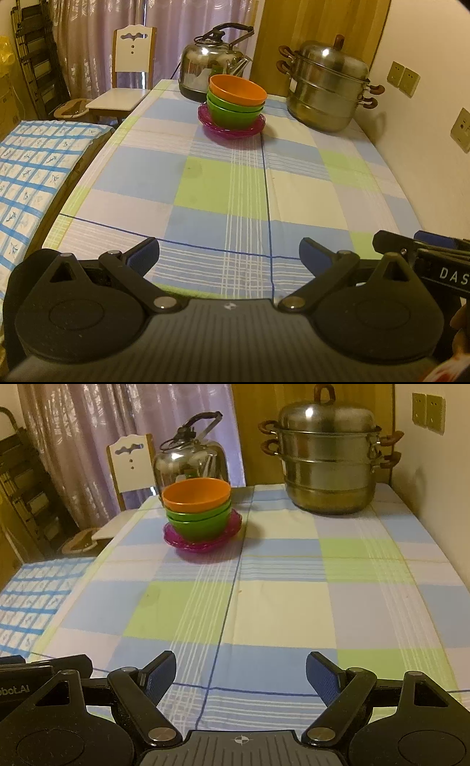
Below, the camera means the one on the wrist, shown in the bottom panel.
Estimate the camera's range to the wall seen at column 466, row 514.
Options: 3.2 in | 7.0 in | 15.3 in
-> 15.3 in
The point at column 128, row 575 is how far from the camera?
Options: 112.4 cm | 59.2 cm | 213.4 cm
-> 59.2 cm
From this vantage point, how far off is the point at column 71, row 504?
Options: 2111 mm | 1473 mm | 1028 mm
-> 2111 mm
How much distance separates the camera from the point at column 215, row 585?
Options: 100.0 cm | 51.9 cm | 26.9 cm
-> 51.9 cm
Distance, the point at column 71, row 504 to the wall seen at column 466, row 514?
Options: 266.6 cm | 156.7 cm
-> 266.6 cm
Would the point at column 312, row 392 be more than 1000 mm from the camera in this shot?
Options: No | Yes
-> No
